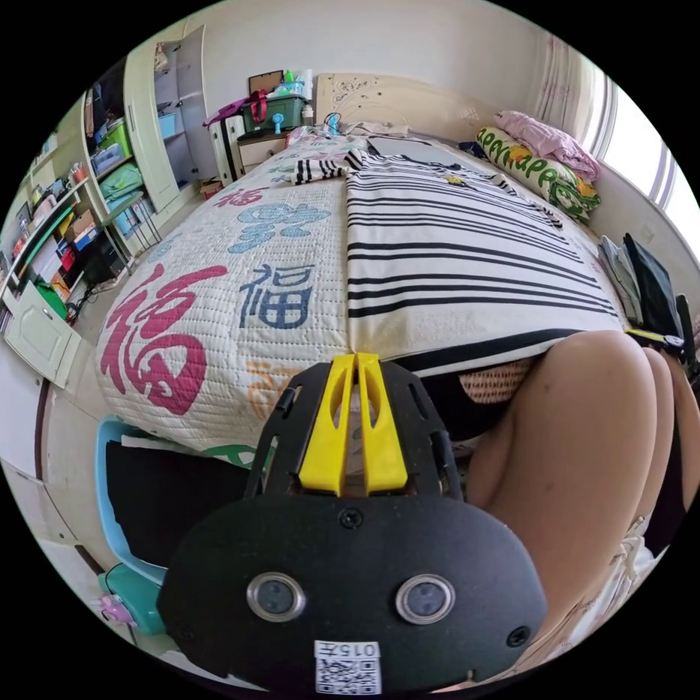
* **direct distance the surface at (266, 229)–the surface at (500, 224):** 42.6 centimeters
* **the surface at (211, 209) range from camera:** 34.3 centimeters
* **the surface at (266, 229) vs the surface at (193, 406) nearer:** the surface at (193, 406)
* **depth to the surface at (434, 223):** 27.3 centimeters
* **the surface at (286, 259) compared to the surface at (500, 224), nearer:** the surface at (286, 259)
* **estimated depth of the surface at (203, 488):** 27.8 centimeters
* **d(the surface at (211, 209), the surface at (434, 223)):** 45.7 centimeters
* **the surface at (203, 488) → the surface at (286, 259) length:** 41.0 centimeters
